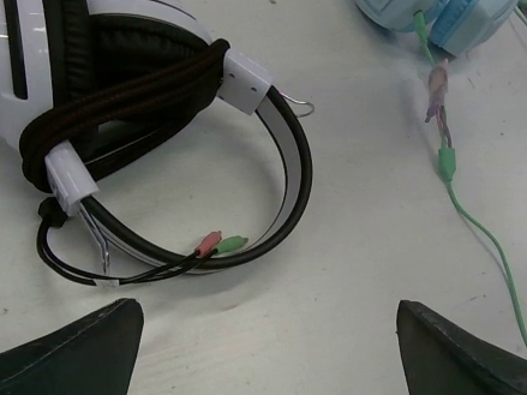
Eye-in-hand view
Suppose the robot is aiming for the light blue headphones but is positioned above the padded ear cup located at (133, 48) by mistake. To fix this, should it move left or right?
(A) left
(B) right
Answer: B
Counting items across the picture from one side, which side, left or right, should you count from for the padded ear cup to be counted after the light blue headphones?
(A) left
(B) right
Answer: B
When painting this scene from back to front, would the padded ear cup be painted after the light blue headphones?
(A) yes
(B) no
Answer: A
If the padded ear cup were put where the light blue headphones is and the light blue headphones where the padded ear cup is, would the light blue headphones be moving away from the camera?
(A) no
(B) yes
Answer: A
